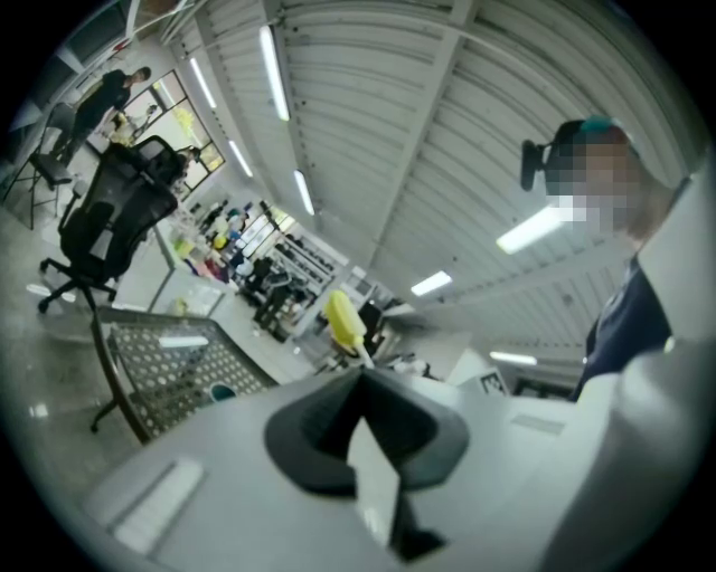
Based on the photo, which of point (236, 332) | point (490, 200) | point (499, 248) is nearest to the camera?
point (490, 200)

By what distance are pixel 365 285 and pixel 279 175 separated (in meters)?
3.776

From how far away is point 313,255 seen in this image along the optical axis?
4223mm

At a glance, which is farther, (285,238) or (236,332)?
(285,238)

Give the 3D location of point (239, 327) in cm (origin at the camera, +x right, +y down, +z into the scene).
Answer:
(-179.3, 61.9, 216.4)

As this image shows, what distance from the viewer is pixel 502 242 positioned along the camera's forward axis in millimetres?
1240

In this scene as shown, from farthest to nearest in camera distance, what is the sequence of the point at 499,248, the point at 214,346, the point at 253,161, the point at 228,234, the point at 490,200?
the point at 253,161 → the point at 499,248 → the point at 490,200 → the point at 228,234 → the point at 214,346

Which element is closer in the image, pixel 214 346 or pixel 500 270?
pixel 214 346

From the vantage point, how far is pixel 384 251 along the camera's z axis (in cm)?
352.8

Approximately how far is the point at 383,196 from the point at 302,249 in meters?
2.661

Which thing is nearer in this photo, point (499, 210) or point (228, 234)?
point (228, 234)

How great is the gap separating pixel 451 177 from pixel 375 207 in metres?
1.372

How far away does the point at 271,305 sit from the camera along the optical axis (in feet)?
9.497

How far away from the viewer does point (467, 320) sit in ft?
11.191

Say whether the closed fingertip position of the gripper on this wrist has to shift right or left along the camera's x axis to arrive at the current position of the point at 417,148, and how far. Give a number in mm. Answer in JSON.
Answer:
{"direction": "right", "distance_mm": 545}

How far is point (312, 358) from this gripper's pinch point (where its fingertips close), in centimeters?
368.8

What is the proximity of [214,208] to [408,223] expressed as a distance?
5.194 metres

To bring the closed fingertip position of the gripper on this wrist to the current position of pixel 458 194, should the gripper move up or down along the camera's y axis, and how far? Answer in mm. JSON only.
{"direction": "up", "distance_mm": 1050}

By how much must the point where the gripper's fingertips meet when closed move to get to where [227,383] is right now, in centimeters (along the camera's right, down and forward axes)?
(-49.1, 30.2, 35.9)

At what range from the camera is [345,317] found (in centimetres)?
24.6

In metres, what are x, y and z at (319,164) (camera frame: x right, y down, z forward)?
(-0.696, -2.076, 2.456)

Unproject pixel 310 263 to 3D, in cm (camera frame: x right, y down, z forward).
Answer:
(-126.7, -59.7, 415.3)

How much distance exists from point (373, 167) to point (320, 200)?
185.4cm

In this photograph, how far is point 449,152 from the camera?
4.046 feet

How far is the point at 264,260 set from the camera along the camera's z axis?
3.358m

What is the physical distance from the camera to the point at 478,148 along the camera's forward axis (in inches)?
40.54

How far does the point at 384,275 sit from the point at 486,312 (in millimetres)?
2563
